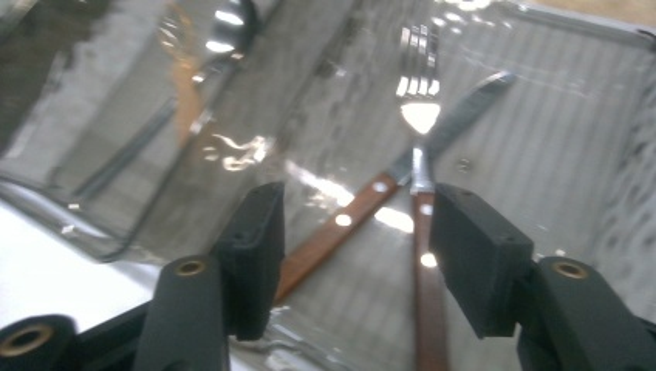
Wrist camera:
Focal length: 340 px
The point at (73, 141) lies at roughly 251 mm from the camera.
The point at (348, 142) lies at roughly 214 mm from the camera.
The point at (248, 254) lies at roughly 69 mm from the camera.
The point at (610, 159) lies at roughly 186 mm from the camera.
